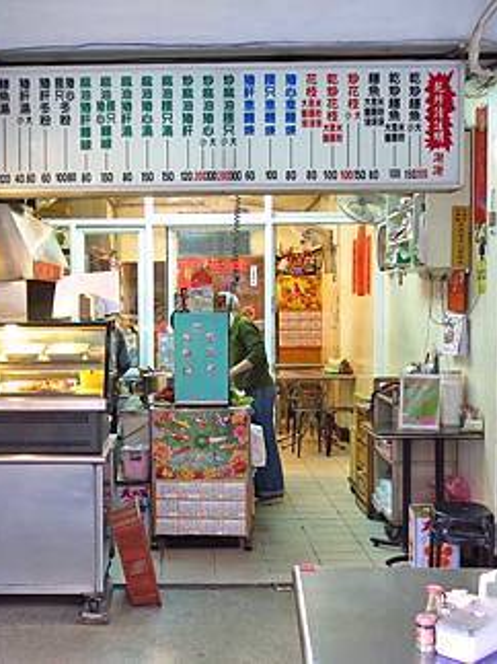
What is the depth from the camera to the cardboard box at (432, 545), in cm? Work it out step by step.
Edge pixels: (431, 504), (431, 567)
Real size across the line of sight ≈ 35.5 cm
Size in the image = 567 − 504 = 63 px
Focal length ≈ 820 px
Distance = focal length × real size / size in the image = 820 × 35.5 / 63 = 462.1 cm
